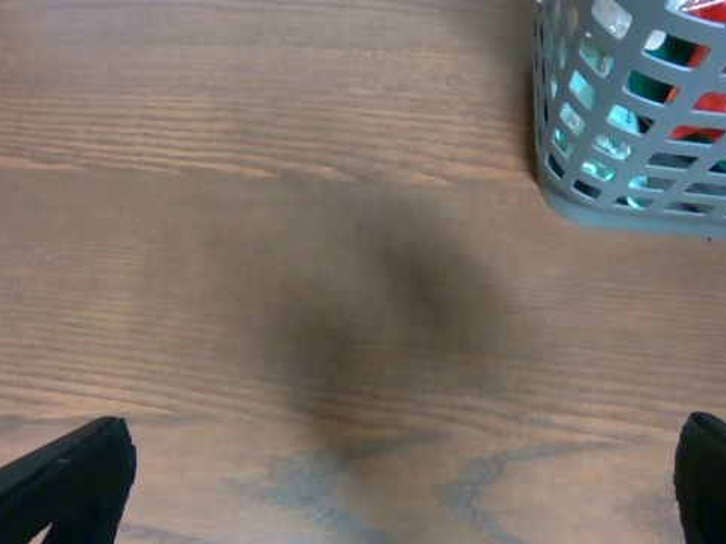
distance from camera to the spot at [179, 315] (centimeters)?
33.3 centimeters
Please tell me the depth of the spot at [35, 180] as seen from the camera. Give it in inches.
15.2 inches
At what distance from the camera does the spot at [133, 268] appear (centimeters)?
34.9 centimeters
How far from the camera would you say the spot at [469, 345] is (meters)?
0.318 meters
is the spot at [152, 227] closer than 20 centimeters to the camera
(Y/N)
N
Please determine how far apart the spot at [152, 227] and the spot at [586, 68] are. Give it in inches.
11.8 inches
